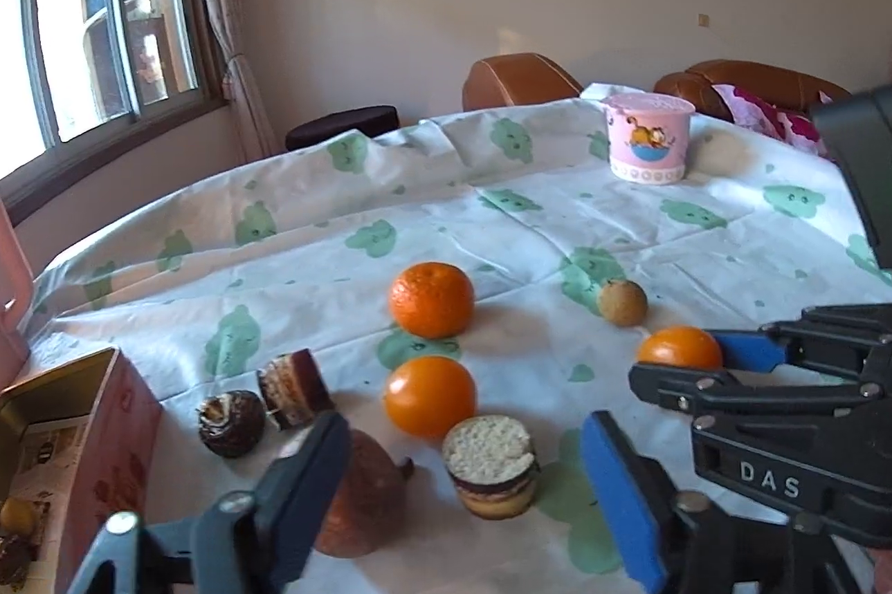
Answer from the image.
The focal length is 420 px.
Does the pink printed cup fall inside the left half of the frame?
no

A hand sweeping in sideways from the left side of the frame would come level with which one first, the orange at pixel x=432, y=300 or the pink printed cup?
the orange

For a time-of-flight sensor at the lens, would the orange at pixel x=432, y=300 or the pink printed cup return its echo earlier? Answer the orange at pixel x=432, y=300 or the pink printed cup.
the orange

